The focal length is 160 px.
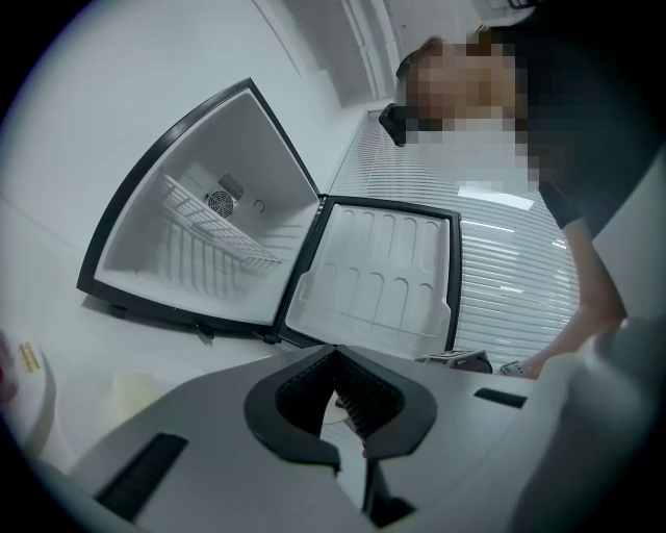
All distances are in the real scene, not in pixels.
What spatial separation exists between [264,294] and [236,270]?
16.1 centimetres

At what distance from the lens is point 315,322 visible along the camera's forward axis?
36.9cm

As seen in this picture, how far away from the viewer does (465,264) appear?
0.39 meters

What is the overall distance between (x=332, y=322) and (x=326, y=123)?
139.5 cm

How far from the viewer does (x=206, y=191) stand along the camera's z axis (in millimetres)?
352

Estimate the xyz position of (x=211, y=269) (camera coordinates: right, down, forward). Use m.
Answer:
(-0.365, 0.005, 0.411)

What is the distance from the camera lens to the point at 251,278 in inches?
18.52

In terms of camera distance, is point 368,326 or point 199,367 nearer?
point 199,367

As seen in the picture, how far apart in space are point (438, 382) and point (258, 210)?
62.9 centimetres

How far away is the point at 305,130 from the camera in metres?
0.80

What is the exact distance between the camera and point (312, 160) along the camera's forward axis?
79.4 centimetres

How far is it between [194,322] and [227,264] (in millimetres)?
283

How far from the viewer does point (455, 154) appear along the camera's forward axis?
558mm

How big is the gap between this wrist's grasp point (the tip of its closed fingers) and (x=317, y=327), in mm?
272

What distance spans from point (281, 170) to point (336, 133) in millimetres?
822

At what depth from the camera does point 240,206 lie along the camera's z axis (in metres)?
0.46

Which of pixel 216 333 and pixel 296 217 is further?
pixel 296 217

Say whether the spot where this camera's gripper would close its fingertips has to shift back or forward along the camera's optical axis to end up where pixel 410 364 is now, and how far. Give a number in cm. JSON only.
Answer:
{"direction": "back", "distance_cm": 3.6}

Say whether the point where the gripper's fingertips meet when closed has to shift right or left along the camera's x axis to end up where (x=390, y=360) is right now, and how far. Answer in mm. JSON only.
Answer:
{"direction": "right", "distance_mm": 26}

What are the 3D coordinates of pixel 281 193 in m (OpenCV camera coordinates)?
(-0.169, -0.251, 0.486)

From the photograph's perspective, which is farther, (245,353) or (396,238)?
(396,238)

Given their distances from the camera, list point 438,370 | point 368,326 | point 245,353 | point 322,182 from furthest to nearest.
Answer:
point 322,182 → point 368,326 → point 245,353 → point 438,370

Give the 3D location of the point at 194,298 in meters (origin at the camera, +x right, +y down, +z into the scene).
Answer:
(-0.270, 0.060, 0.247)

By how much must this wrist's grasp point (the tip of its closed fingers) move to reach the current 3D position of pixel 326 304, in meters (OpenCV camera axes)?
(-0.022, 0.037, 0.270)

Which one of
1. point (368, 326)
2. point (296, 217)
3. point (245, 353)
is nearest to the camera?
point (245, 353)

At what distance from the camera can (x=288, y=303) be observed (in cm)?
39.8

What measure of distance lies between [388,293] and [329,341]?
0.589 feet
